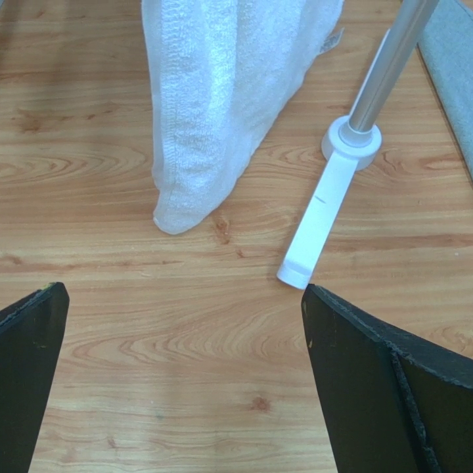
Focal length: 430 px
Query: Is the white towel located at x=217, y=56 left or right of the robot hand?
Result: right
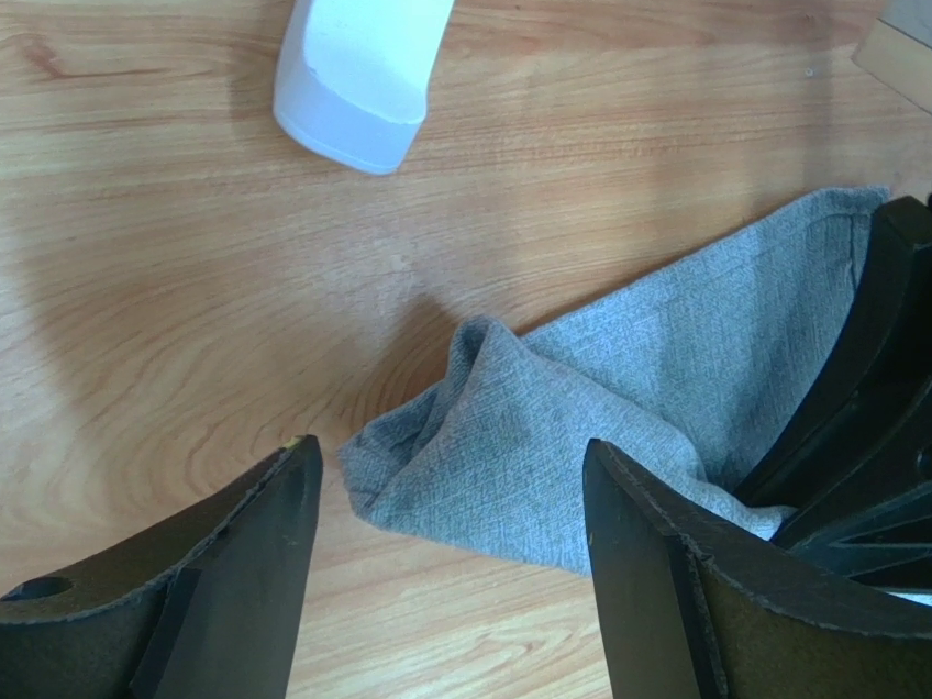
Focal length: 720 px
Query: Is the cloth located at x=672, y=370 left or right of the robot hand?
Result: right
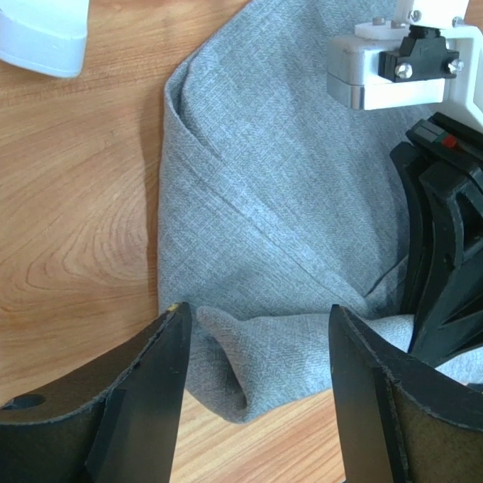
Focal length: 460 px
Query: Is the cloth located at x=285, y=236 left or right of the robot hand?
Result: right
